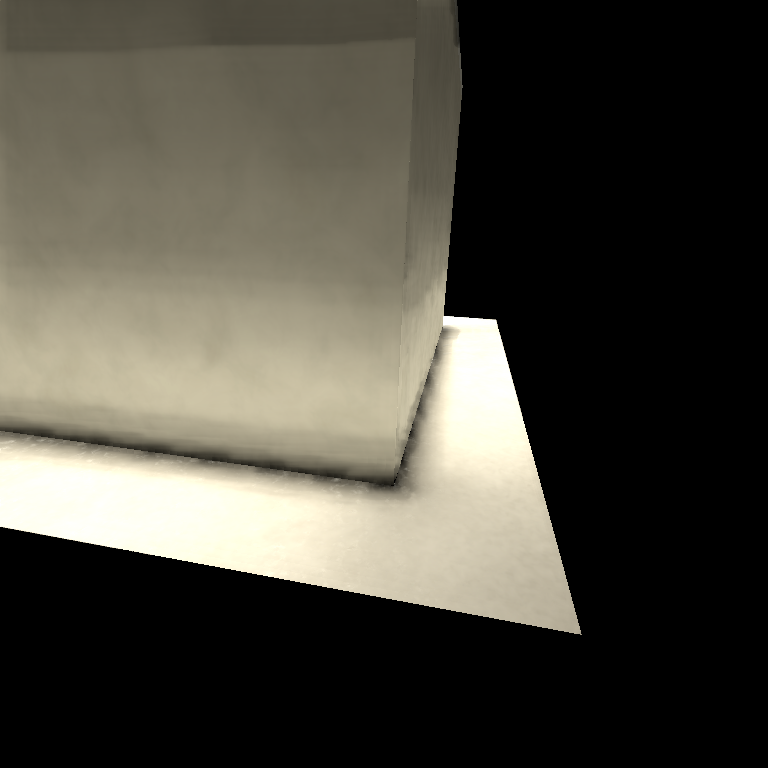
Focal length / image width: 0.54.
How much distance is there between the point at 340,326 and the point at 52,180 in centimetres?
140.2

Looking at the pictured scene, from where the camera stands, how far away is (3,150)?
5.999ft

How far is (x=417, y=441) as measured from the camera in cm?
244.8

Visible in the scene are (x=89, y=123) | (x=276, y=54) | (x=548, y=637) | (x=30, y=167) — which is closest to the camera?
(x=548, y=637)

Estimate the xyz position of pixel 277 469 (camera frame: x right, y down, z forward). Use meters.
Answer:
(-0.533, 0.428, 2.118)

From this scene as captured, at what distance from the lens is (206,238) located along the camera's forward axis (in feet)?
5.859

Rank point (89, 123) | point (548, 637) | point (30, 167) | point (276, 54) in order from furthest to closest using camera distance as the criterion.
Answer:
point (30, 167), point (89, 123), point (276, 54), point (548, 637)

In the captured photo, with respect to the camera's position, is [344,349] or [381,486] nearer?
[344,349]

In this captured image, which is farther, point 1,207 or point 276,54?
point 1,207

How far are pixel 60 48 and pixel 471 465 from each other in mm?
2502

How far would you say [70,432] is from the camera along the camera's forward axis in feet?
7.550

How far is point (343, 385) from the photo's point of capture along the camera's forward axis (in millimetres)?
1892

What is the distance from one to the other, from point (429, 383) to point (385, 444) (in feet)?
4.909

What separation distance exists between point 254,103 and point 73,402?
5.733 ft

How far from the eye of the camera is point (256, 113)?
158.5 cm

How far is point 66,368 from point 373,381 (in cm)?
160.5

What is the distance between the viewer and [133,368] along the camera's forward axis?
208.0 centimetres

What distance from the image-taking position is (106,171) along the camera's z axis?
177.2 cm

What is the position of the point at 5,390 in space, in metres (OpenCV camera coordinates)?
(-2.048, 0.035, 2.290)

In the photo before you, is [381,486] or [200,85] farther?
[381,486]

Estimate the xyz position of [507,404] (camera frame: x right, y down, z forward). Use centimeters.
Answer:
(88.2, 14.6, 302.0)

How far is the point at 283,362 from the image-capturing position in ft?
6.271

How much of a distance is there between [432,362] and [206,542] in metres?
2.680
